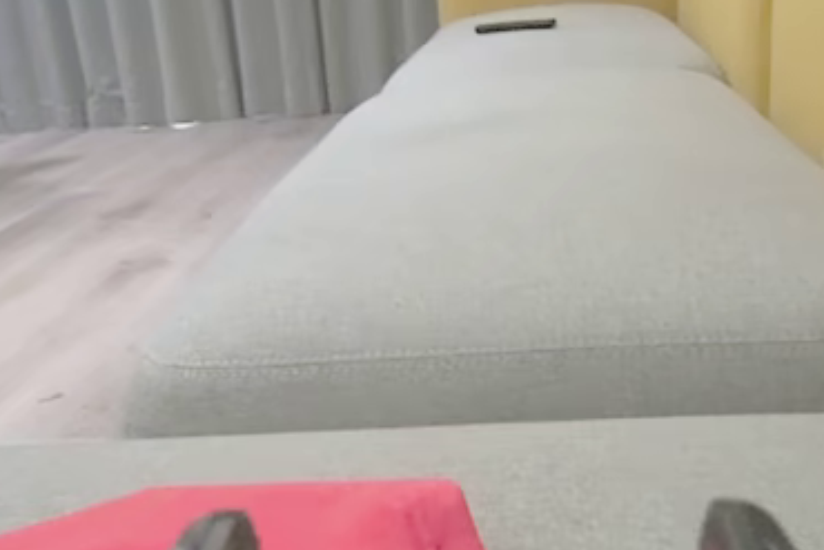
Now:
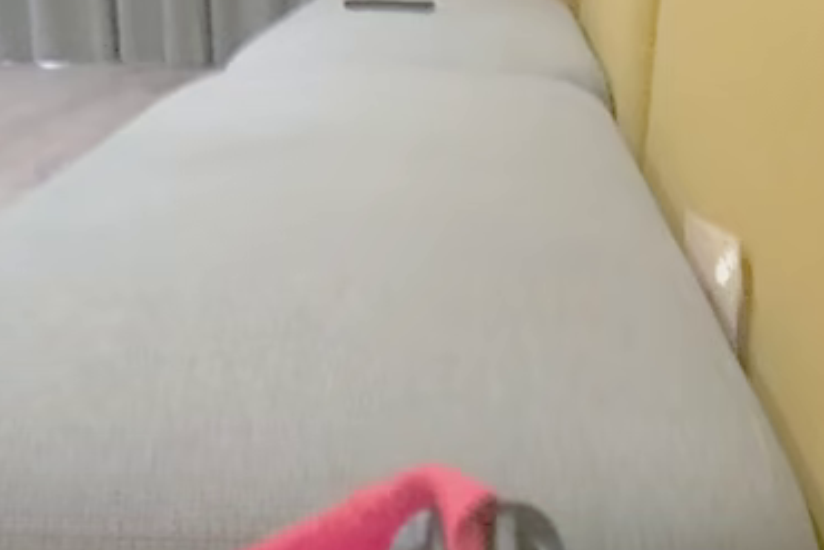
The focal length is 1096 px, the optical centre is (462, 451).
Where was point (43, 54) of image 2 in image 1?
[175, 117]
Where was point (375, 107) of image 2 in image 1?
[543, 95]
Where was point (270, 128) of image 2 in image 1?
[466, 114]
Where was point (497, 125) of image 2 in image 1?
[649, 100]
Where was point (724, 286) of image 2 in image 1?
out of view
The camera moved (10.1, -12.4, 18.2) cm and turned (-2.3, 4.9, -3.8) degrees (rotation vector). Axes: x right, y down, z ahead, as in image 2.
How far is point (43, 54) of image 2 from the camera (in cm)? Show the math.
Same point in image 1: (175, 117)
Lens distortion: small
With the camera's turn undone = (175, 117) rotated by (2.3, -4.9, 3.8) degrees = (93, 37)
Disparity in x = 93 - 43 = 50 px
Pixels from centre = 93 - 462 = -369 px
Depth = (focal length * move right - pixels from centre * move ahead) / disparity = (1096 * 10.1 - (-369) * 18.2) / 50 = (11069.6 - (-6715.8)) / 50 = 17785.4 / 50 = 355.7 cm
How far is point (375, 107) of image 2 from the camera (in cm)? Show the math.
Same point in image 1: (543, 95)
Lens distortion: small
With the camera's turn undone = (543, 95) rotated by (2.3, -4.9, 3.8) degrees = (475, 50)
Disparity in x = 475 - 375 = 100 px
Pixels from centre = 475 - 462 = 13 px
Depth = (focal length * move right - pixels from centre * move ahead) / disparity = (1096 * 10.1 - 13 * 18.2) / 100 = (11069.6 - 236.6) / 100 = 10833 / 100 = 108.3 cm
